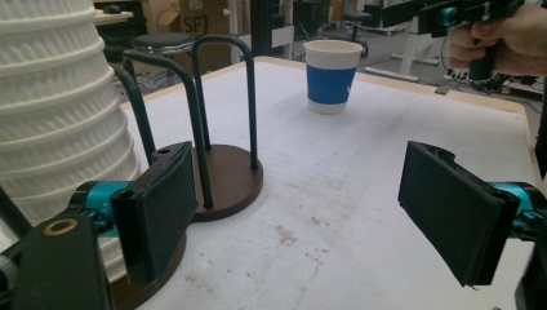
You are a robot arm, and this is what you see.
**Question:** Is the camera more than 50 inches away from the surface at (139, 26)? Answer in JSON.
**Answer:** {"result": true}

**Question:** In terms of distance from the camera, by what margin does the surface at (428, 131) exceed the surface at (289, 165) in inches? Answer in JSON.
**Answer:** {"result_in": 2.9}

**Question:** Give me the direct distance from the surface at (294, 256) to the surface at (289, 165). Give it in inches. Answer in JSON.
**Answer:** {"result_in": 4.5}

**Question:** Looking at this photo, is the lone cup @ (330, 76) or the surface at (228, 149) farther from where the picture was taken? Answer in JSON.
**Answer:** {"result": "lone cup @ (330, 76)"}

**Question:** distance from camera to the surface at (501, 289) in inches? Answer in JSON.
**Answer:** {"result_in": 7.3}

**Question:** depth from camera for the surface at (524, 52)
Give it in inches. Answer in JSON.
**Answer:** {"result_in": 12.0}

